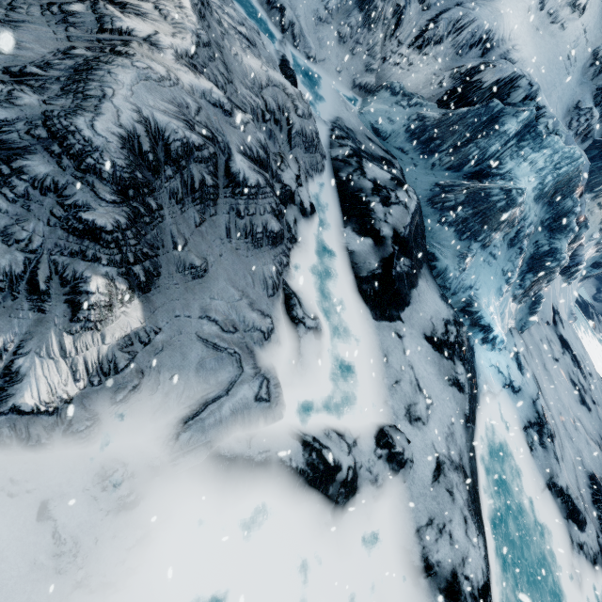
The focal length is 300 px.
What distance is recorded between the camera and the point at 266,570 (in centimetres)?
442

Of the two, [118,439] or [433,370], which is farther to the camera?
[433,370]

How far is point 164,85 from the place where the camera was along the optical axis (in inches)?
172

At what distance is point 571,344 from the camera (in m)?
20.5

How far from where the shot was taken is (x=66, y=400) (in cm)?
346

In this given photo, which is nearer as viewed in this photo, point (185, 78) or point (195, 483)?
point (195, 483)

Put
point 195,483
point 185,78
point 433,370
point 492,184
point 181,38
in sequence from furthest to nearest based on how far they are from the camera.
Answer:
point 492,184
point 433,370
point 181,38
point 185,78
point 195,483

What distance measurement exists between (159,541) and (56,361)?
2.56m

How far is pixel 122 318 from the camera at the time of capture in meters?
3.91

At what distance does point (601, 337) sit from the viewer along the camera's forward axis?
37656 millimetres

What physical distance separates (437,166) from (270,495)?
13.7 metres

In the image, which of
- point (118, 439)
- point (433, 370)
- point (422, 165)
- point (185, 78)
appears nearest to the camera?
point (118, 439)

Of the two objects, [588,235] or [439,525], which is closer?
[439,525]

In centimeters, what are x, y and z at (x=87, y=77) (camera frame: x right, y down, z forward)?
(-266, -278, 374)

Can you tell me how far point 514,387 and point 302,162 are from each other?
1201cm

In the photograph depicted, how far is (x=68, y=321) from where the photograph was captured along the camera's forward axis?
3.48m

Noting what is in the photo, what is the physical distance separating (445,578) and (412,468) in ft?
6.48

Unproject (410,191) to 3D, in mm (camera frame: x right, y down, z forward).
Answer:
(3632, -3632, 9977)

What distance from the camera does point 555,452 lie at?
39.3 feet

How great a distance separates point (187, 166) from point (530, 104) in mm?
15114

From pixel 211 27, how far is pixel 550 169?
13776 millimetres

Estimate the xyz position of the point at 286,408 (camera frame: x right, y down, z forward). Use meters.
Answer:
(-0.27, 2.00, 5.59)

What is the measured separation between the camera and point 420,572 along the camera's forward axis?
589cm
